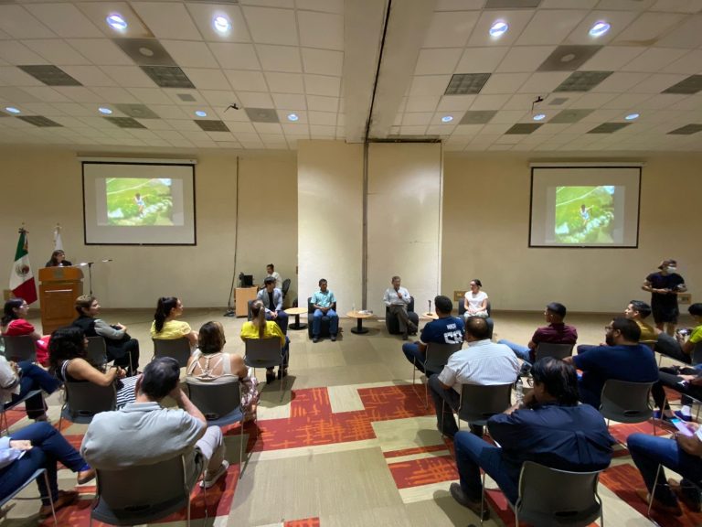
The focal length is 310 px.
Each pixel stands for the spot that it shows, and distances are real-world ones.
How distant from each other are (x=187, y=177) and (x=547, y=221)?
9.32 m

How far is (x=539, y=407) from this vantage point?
63.1 inches

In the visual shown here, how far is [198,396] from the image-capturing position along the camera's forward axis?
2.33m

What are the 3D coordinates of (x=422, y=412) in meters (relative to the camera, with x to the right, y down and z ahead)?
(0.75, 1.55, 3.25)

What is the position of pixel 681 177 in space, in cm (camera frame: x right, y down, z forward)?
(837, -219, 788)

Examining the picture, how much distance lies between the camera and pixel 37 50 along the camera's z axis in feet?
12.3

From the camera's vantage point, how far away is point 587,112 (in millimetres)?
5355

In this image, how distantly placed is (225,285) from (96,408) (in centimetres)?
617

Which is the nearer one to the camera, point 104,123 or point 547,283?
point 104,123

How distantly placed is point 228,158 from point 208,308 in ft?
13.1

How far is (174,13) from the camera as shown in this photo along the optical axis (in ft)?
10.3

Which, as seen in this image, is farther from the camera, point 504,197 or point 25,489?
point 504,197

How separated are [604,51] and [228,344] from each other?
673cm

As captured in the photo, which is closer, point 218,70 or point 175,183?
point 218,70

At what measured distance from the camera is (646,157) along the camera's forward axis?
25.9 feet

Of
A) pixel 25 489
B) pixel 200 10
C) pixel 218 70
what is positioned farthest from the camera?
pixel 218 70

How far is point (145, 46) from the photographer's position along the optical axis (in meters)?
3.67

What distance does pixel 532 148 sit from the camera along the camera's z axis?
24.5 feet

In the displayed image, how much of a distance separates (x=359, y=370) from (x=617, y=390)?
2796mm

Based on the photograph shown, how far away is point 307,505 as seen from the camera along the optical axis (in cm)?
212

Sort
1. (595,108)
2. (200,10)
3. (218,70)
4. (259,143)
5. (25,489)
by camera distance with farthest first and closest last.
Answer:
1. (259,143)
2. (595,108)
3. (218,70)
4. (200,10)
5. (25,489)

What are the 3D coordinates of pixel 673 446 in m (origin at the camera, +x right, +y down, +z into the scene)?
(1.95, 1.10, 1.88)

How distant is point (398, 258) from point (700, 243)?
311 inches
